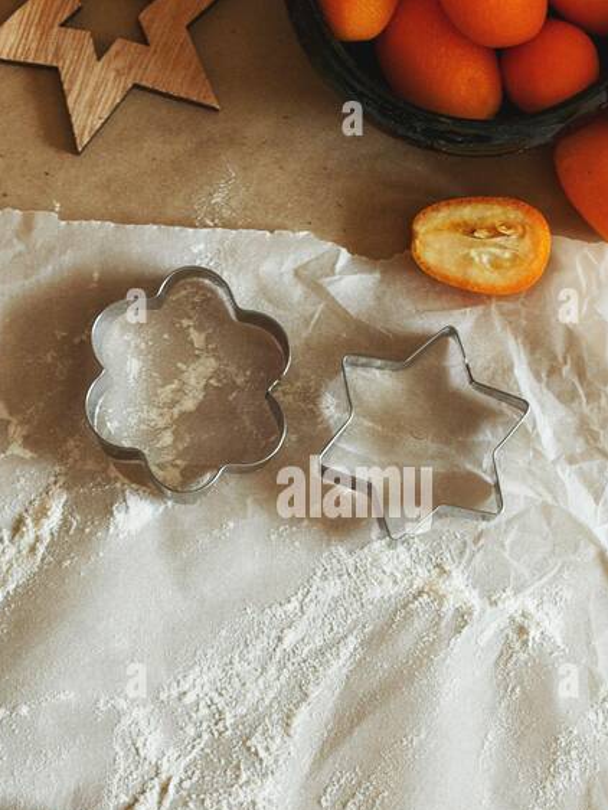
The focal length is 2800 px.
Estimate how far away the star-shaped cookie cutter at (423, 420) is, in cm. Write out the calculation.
Edges: (335, 430), (518, 429)
Physical size across the line of sight: about 5.3 cm
Size in pixels = sqrt((518 - 335)^2 + (430 - 429)^2) = 183 px
Depth = focal length * physical size / size in pixels = 2800 * 5.3 / 183 = 81.1 cm
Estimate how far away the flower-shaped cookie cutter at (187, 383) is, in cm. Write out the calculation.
Edges: (187, 266), (187, 499)
Physical size across the line of sight: about 6.7 cm
Size in pixels = 499 - 266 = 233 px
Depth = focal length * physical size / size in pixels = 2800 * 6.7 / 233 = 80.5 cm
